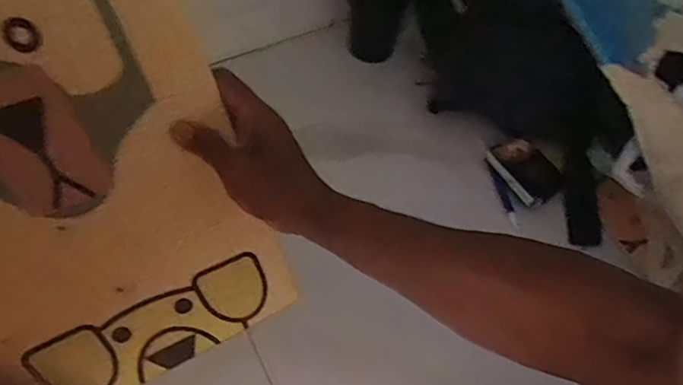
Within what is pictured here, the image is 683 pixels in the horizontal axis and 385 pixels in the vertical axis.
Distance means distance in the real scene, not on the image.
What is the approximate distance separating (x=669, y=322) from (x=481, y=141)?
40.4 cm

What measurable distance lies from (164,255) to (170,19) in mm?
414

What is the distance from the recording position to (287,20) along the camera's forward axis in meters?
0.734

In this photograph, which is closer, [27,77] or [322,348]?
[27,77]

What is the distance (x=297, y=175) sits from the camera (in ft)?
1.252

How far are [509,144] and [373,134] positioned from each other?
181 millimetres

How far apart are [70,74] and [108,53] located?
29 millimetres

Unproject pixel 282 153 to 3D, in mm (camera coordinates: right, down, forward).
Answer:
(-43, -29, 380)

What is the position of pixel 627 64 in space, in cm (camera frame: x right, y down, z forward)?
(30.2, -13.5, 54.3)

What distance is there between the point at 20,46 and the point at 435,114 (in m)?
0.498

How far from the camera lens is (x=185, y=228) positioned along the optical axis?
16.98 inches

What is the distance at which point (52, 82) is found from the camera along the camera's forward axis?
0.332 metres

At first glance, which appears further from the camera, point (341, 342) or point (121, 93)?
point (341, 342)

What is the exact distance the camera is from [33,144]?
35.3 cm

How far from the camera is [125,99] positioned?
35.0 centimetres

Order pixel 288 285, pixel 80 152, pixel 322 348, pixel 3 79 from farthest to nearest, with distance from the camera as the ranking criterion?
pixel 322 348 > pixel 288 285 > pixel 80 152 > pixel 3 79

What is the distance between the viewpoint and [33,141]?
0.352 meters

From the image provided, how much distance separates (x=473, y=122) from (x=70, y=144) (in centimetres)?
49.1

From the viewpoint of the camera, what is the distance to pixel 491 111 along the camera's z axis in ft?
2.192

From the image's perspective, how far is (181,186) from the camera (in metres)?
0.406

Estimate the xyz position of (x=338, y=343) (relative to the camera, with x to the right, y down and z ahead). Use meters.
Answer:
(-0.006, 0.260, 0.886)

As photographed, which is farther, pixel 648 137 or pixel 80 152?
pixel 648 137

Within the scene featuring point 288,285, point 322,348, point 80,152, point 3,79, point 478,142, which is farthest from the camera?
point 322,348
